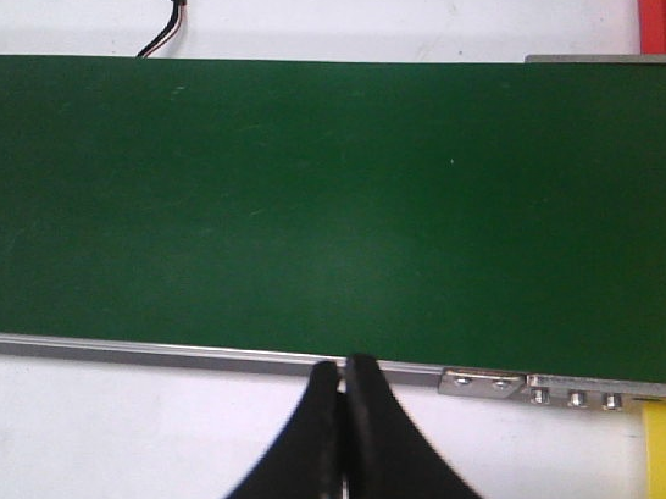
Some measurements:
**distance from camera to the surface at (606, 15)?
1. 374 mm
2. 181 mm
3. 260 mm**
1

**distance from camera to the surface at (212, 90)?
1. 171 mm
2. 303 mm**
2

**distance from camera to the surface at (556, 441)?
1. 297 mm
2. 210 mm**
1

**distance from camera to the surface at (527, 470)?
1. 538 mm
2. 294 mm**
2

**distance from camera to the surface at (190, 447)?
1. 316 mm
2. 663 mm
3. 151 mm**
1

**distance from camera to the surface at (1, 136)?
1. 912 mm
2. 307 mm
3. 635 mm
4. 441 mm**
2

